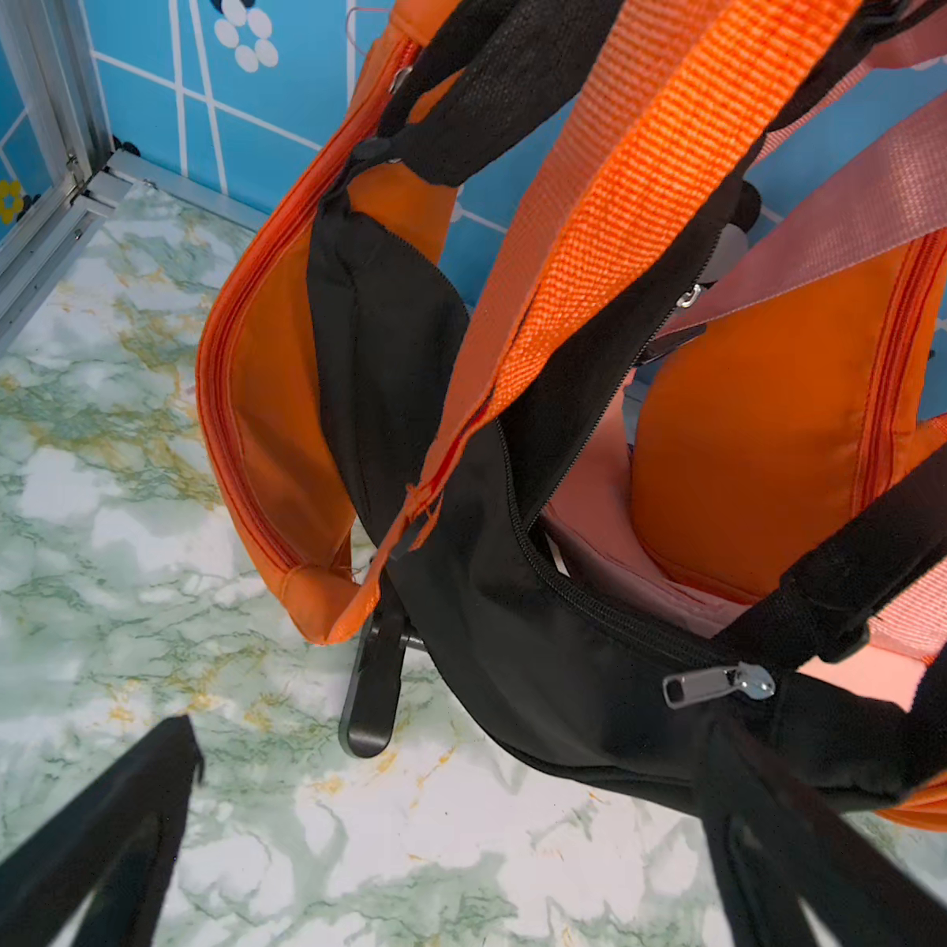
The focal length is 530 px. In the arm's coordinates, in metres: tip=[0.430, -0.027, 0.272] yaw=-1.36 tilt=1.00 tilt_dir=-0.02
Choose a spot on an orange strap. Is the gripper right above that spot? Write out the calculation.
Orange strap: pixel (701, 67)
Where the gripper would land: (286, 747)
Offset right in the image ≈ 0.021 m
Offset up in the image ≈ 0.090 m
Image right, in the arm's axes = (cos(yaw), sin(yaw)) = (cos(-1.36), sin(-1.36)) = (0.209, -0.978)
Image up, in the arm's axes = (-sin(yaw), cos(yaw)) = (0.978, 0.209)
Move = offset right · image right + offset up · image up = 0.021 · (0.209, -0.978) + 0.090 · (0.978, 0.209) = (0.092, -0.002) m
Goal = tip + move = (0.430, -0.027) + (0.092, -0.002) = (0.522, -0.029) m
Length of the move = √(0.092² + (-0.002)²) = 0.092 m
Lined up (within 0.02 m)? 0.092 ≥ 0.02, so no
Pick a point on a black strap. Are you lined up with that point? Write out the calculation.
Black strap: pixel (911, 540)
Where the gripper would land: (286, 747)
Offset right in the image ≈ 0.142 m
Offset up in the image ≈ 0.047 m
Image right, in the arm's axes = (cos(yaw), sin(yaw)) = (cos(-1.36), sin(-1.36)) = (0.209, -0.978)
Image up, in the arm's axes = (-sin(yaw), cos(yaw)) = (0.978, 0.209)
Move = offset right · image right + offset up · image up = 0.142 · (0.209, -0.978) + 0.047 · (0.978, 0.209) = (0.076, -0.129) m
Goal = tip + move = (0.430, -0.027) + (0.076, -0.129) = (0.506, -0.156) m
Length of the move = √(0.076² + (-0.129)²) = 0.150 m
Lined up (within 0.02 m)? 0.150 ≥ 0.02, so no
